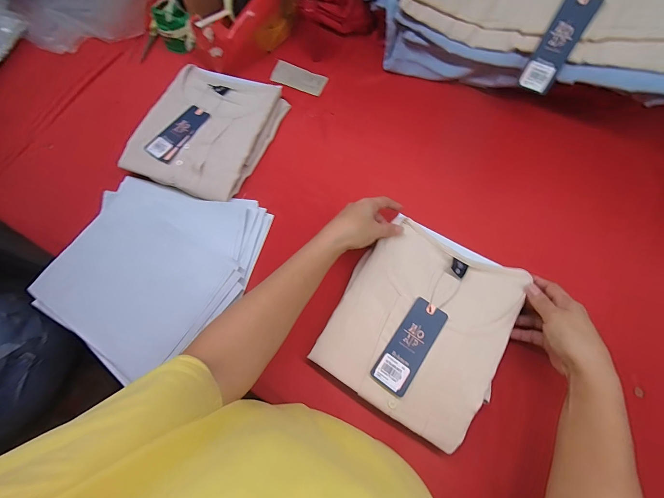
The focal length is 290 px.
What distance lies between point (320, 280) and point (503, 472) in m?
0.326

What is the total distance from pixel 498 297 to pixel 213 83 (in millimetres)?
611

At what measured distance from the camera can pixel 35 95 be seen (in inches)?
22.98

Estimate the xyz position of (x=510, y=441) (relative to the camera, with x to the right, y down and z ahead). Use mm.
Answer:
(227, 245, 367)

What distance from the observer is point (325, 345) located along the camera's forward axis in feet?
1.287

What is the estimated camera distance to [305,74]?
0.591 m

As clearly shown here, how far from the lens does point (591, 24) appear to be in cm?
40.1

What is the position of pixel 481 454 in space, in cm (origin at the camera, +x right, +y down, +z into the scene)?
(18.8, 25.8, 36.3)

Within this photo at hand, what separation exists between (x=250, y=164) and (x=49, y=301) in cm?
37.5

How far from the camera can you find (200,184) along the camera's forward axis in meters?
0.485

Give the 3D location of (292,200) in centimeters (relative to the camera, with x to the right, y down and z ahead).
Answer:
(-6.8, -8.2, 49.3)

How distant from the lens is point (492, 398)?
0.383 metres

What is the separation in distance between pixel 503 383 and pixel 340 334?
0.745ft

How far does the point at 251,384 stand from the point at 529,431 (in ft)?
1.165

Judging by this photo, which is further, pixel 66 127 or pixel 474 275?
pixel 66 127

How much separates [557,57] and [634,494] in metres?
0.522

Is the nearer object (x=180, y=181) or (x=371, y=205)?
(x=371, y=205)

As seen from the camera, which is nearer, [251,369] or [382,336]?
[251,369]

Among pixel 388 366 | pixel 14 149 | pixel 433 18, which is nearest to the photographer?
pixel 388 366

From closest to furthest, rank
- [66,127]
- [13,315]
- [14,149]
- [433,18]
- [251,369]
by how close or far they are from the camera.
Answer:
1. [251,369]
2. [433,18]
3. [14,149]
4. [66,127]
5. [13,315]

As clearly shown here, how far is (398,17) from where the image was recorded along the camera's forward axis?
0.483 m

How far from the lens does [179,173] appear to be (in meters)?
0.487

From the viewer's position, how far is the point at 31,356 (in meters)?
1.009
